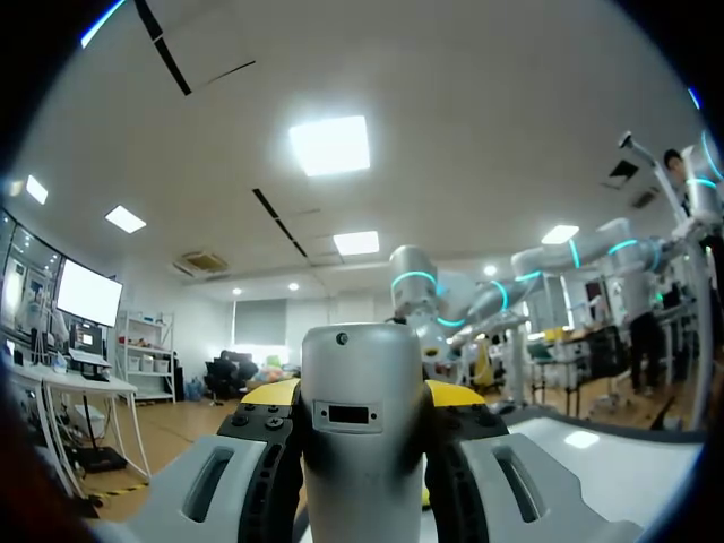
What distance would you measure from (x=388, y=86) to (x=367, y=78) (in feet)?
0.55

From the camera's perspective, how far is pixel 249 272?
4114mm

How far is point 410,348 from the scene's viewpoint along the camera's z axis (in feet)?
0.28

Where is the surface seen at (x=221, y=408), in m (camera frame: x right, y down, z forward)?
(-2.625, 2.322, 3.253)

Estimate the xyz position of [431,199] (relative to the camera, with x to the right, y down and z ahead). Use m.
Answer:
(0.737, -0.921, 2.591)

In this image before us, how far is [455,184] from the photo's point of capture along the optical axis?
7.659 ft

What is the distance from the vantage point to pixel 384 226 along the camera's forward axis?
3.11 metres

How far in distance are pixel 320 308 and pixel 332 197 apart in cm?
307.2

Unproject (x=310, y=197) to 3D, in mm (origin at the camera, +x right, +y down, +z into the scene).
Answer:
(-611, -881, 2416)

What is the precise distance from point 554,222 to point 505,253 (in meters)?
1.24

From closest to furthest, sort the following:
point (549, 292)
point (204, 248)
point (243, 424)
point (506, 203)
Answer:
point (243, 424)
point (506, 203)
point (204, 248)
point (549, 292)

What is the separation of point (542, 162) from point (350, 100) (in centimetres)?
205.9

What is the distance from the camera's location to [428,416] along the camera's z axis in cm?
8.1

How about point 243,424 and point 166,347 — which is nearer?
point 243,424

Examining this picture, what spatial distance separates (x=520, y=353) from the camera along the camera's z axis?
1.92 metres

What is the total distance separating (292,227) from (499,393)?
416.7 cm

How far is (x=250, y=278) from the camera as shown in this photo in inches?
163.19

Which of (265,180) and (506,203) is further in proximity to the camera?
(506,203)

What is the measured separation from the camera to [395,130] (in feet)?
5.50

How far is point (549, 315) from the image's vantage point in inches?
149.45

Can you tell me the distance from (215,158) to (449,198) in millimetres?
2508

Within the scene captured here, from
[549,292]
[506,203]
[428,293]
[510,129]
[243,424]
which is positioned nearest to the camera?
[243,424]

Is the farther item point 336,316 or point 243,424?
point 336,316
